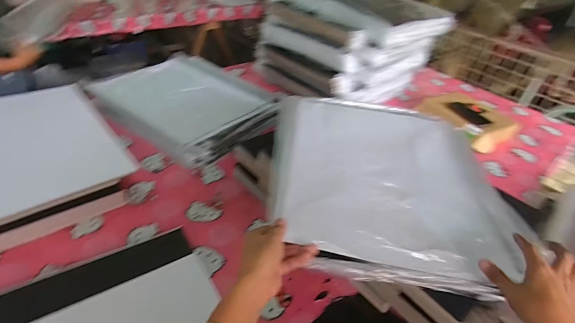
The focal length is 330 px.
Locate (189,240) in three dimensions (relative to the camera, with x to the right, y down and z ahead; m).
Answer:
(-0.221, 0.178, 0.742)

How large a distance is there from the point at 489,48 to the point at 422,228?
149.4 centimetres

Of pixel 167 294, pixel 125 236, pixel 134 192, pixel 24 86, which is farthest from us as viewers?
pixel 24 86

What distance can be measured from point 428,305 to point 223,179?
59.1 centimetres

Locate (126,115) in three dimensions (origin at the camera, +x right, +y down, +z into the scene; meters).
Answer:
(-0.544, -0.157, 1.112)

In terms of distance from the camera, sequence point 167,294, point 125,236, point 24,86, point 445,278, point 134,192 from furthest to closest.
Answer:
1. point 24,86
2. point 134,192
3. point 125,236
4. point 167,294
5. point 445,278

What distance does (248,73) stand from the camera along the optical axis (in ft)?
4.97

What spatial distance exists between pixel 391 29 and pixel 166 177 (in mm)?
819

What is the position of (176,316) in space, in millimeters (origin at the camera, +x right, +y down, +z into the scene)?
(-218, 305, 651)

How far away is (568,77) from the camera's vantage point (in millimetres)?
1483

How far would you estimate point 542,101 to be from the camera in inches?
60.86

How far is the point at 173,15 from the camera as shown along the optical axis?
2.31 meters

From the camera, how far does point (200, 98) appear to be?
4.060 feet

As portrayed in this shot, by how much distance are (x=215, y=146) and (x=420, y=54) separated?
0.96m

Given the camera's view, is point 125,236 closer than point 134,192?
Yes

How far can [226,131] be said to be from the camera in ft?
3.48

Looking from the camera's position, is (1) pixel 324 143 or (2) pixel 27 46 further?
(2) pixel 27 46

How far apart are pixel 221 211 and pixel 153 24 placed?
194.9 centimetres

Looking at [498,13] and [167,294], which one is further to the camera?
[498,13]

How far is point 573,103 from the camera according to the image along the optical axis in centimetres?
159.3

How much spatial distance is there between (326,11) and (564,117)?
166.9cm

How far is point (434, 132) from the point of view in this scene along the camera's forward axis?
2.720ft

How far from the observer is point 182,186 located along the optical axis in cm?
89.5
